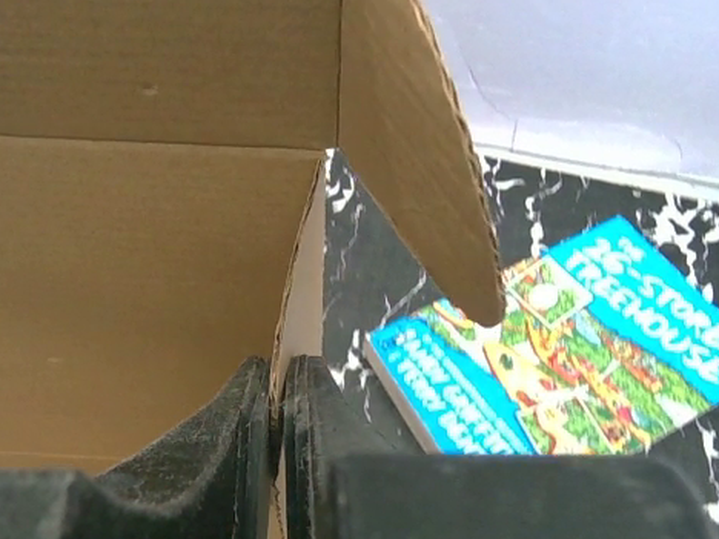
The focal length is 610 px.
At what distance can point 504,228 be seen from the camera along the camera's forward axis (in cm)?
43.7

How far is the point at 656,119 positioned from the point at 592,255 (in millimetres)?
132

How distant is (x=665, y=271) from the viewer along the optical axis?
0.394 meters

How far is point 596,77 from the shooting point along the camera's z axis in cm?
44.1

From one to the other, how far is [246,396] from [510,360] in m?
0.268

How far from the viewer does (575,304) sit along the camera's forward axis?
1.238ft

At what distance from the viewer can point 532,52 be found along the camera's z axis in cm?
43.5

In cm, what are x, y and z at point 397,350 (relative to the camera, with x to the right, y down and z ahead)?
(2.2, 4.8, 35.4)

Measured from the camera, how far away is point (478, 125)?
1.581 ft

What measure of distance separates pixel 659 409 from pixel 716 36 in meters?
0.240

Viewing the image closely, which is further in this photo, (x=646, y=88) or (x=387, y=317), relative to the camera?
(x=646, y=88)

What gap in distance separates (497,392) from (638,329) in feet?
0.322

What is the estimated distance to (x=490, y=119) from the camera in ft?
1.571

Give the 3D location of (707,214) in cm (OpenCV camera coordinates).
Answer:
(25.0, -3.9, 45.5)

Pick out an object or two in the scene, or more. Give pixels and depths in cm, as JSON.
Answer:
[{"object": "blue book", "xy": [581, 341], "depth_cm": 36.2}]

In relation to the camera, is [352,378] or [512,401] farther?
[352,378]

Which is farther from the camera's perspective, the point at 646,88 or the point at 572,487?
the point at 646,88

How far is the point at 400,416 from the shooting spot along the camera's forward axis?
0.356 m
